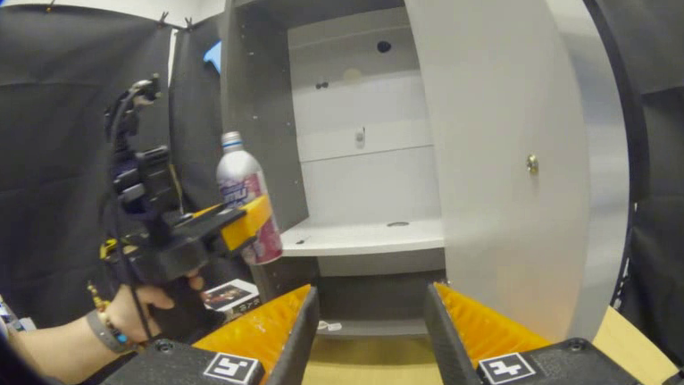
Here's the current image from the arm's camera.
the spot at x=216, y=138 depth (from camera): 1.11 m
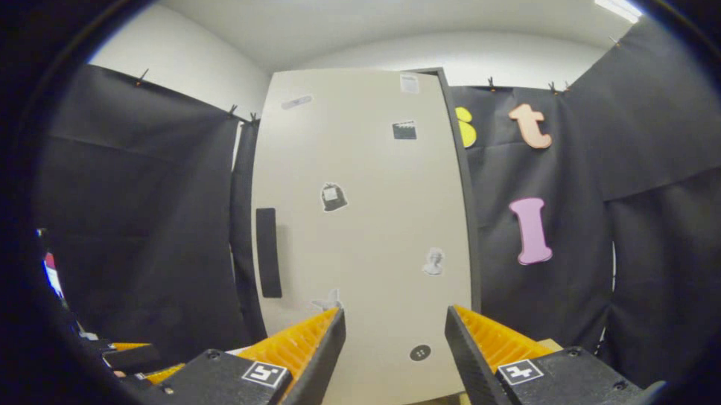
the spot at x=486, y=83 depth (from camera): 1.13 m
